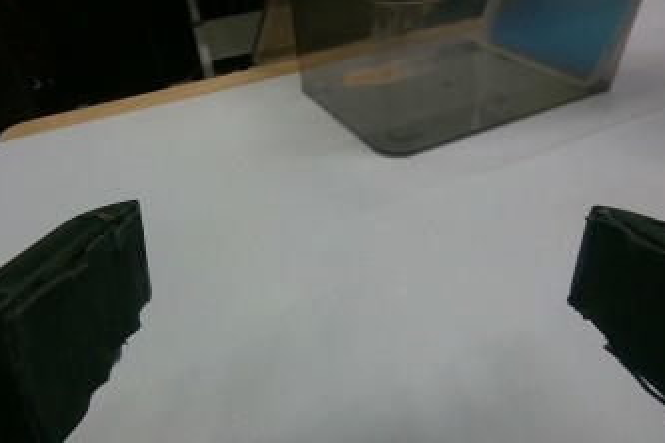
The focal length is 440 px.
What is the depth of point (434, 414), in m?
0.157
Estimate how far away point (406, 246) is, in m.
0.228
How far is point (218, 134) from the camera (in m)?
0.346
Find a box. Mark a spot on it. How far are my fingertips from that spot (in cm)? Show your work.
Where the fingertips would meet: pixel (356, 232), depth ≈ 11.4 cm
Box: pixel (444, 48), depth ≈ 26.2 cm
Ahead = object depth - fingertip depth = 26.2 - 11.4 = 14.8 cm
Right of the fingertips ≈ 6.6 cm
Down from the fingertips ≈ -10.2 cm
Distance = √(ahead² + right² + down²) = √(14.8² + 6.6² + (-10.2)²) = 19.1 cm
